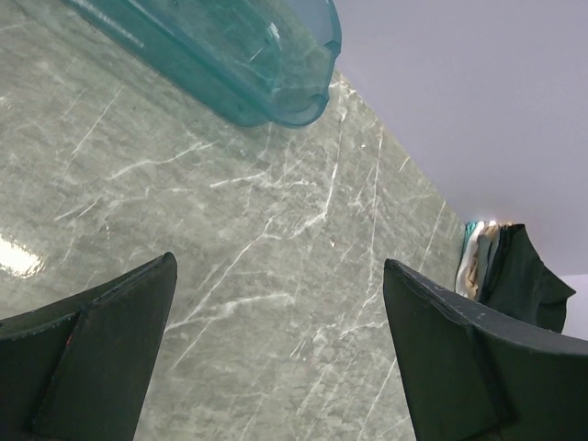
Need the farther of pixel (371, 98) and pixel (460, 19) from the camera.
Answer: pixel (371, 98)
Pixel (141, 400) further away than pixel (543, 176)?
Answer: nope
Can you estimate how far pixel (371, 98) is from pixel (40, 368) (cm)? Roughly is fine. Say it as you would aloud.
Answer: sixty-four centimetres
